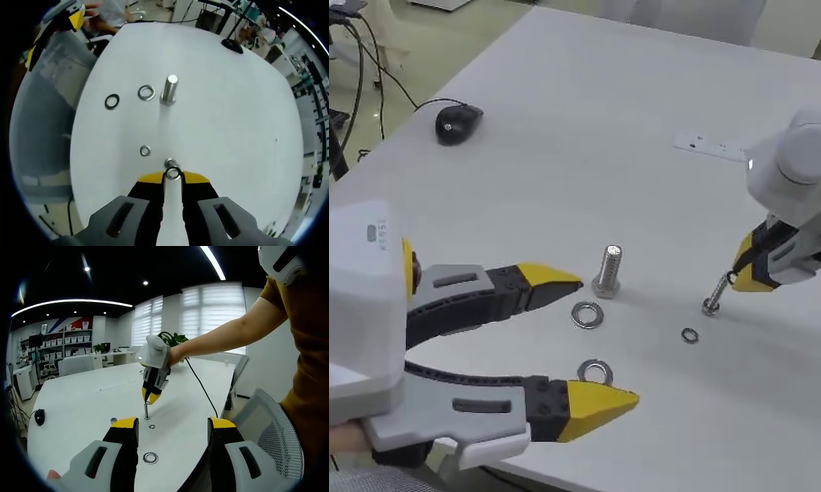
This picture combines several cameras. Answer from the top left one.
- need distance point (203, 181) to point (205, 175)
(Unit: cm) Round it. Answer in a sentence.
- It comes to 12 centimeters.
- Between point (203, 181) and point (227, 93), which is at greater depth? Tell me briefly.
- Looks like point (227, 93).
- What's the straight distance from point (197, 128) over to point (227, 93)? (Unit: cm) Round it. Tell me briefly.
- Close to 13 centimeters.
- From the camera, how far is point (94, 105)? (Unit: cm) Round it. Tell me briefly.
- Roughly 19 centimeters.
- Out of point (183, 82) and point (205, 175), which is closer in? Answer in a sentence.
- Pretty sure it's point (205, 175).
